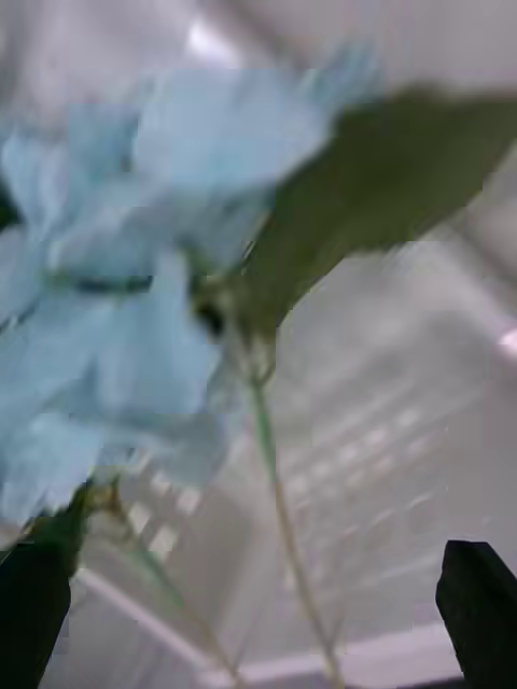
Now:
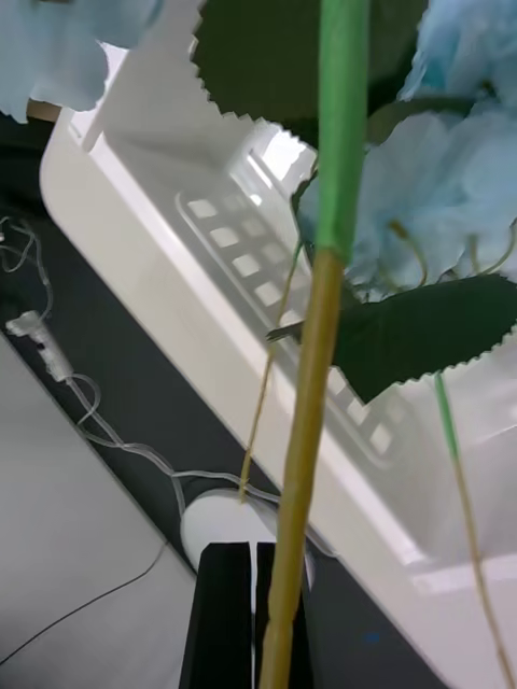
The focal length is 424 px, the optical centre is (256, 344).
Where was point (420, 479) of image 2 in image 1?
[224, 550]
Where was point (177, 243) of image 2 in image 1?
out of view
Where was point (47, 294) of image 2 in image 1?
out of view
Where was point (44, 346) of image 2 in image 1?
out of view
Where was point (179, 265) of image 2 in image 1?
out of view
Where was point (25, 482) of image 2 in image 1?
out of view
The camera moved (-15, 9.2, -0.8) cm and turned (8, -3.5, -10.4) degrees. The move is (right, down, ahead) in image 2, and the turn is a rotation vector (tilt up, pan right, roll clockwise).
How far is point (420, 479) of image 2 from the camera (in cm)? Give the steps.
Same point in image 1: (224, 550)
Lens distortion: small
Without the rotation = (224, 550) rotated by (-8, 3.5, 10.4) degrees = (203, 619)
Shift in x = 203 - 420 = -217 px
Pixels from centre = 203 - 256 = -53 px
Depth = (focal length * move right - pixels from centre * move ahead) / shift = (424 * (-15) - (-53) * (-0.8)) / (-217) = (-6360 - 42.4) / (-217) = -6402.4 / (-217) = 29.5 cm
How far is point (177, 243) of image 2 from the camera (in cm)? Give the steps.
Same point in image 1: out of view, so can't triangulate
Depth: about 26.3 cm
